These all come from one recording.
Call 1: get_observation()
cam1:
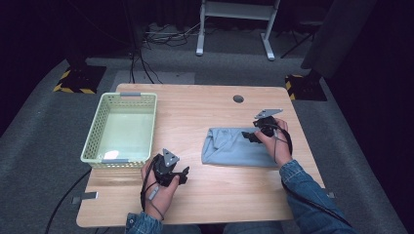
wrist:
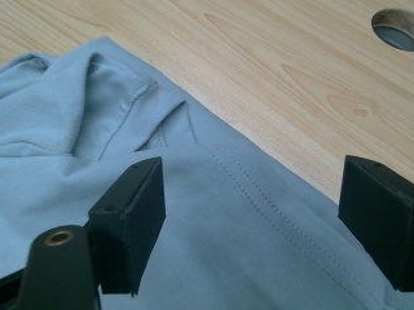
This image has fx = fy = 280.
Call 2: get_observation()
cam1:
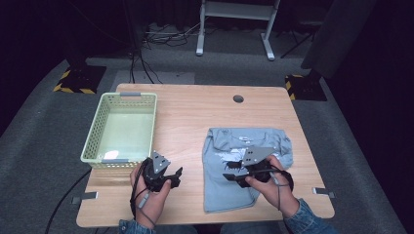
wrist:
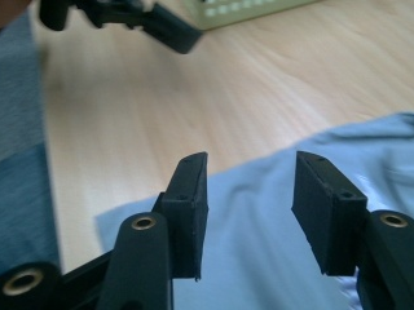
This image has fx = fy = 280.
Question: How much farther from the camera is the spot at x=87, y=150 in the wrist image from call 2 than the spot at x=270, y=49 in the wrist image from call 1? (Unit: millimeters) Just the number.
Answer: 45

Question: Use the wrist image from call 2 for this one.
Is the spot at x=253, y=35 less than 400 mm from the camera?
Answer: yes

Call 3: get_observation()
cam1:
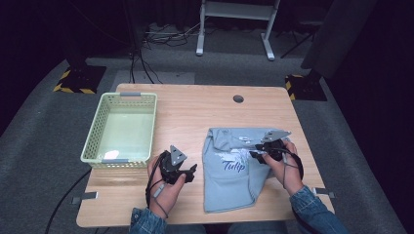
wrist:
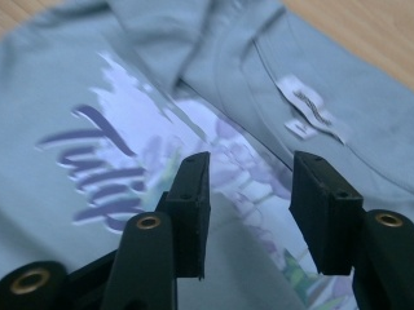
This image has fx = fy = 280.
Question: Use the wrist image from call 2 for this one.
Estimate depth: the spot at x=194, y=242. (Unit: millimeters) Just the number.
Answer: 74

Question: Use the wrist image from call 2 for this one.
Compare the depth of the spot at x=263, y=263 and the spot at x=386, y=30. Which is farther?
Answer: spot at x=386, y=30

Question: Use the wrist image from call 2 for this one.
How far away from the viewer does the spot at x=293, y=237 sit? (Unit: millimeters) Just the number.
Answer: 199

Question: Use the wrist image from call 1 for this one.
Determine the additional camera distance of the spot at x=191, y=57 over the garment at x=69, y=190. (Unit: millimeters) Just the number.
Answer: 75

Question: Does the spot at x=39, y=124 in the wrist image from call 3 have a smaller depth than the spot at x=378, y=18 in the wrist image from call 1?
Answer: yes

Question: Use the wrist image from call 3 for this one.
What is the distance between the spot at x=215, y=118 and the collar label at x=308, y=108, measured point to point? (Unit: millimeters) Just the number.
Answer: 54

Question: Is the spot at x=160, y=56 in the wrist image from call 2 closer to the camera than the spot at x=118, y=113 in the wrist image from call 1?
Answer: no

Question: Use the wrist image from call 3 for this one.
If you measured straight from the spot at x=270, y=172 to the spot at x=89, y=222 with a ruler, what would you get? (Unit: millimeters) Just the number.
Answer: 97

